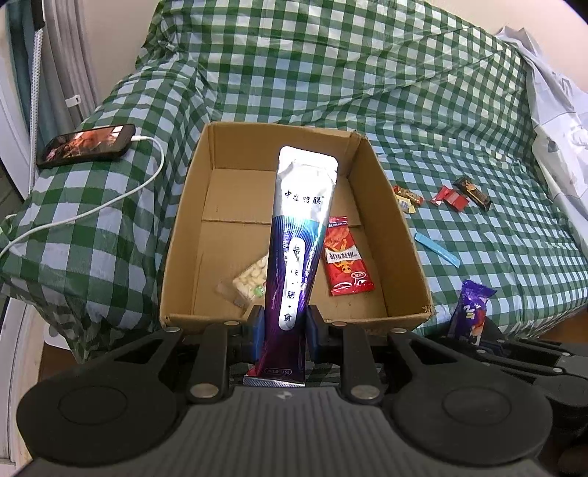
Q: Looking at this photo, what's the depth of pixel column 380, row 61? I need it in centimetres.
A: About 59.0 cm
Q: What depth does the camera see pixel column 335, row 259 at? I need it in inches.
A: About 15.2 in
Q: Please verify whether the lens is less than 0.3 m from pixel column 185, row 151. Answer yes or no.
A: No
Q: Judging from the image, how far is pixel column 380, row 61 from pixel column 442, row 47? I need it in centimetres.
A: About 22.3 cm
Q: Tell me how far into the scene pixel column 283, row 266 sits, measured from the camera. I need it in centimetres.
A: About 15.2 cm
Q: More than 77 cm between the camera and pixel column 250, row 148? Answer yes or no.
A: No
